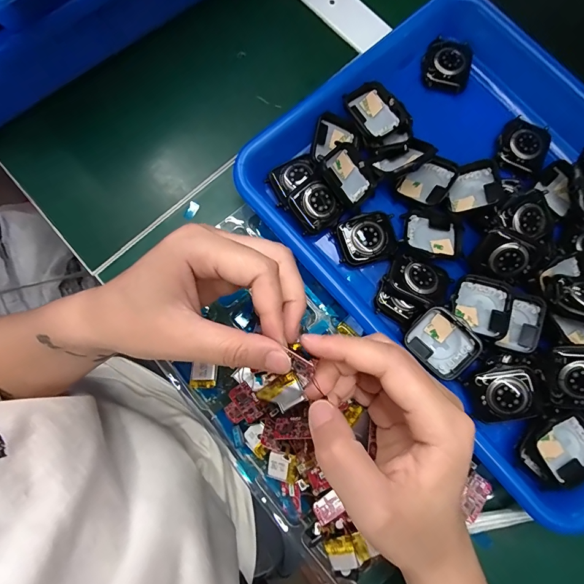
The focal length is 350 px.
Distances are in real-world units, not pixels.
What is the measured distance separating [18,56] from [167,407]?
0.32 metres

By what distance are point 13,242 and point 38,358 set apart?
0.64 meters

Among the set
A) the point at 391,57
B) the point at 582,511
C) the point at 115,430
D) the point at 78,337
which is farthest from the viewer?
the point at 115,430

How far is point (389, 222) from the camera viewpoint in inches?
10.22

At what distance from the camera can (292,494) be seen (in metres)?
0.24

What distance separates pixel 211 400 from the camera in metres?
0.26

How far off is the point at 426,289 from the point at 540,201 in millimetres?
102

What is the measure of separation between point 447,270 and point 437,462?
14.4cm

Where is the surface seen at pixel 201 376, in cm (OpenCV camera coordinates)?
(-6.6, 6.1, 25.8)

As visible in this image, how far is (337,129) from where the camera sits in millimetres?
272

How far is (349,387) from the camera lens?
20.2 centimetres

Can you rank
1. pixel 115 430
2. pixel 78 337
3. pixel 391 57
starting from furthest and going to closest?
pixel 115 430 → pixel 391 57 → pixel 78 337

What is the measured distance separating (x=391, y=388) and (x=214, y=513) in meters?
0.23

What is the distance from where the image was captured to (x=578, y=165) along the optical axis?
0.849 ft

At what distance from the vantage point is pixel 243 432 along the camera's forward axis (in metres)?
0.25

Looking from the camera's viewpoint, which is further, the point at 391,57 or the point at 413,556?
the point at 391,57

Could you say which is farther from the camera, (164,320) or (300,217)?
(300,217)

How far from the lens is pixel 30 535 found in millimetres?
169

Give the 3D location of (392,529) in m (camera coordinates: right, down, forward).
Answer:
(0.042, 0.099, 0.148)

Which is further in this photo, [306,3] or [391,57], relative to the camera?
[306,3]

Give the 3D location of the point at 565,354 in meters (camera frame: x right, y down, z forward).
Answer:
(0.173, 0.040, 0.224)

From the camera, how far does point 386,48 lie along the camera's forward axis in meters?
0.27

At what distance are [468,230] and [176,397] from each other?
0.33m
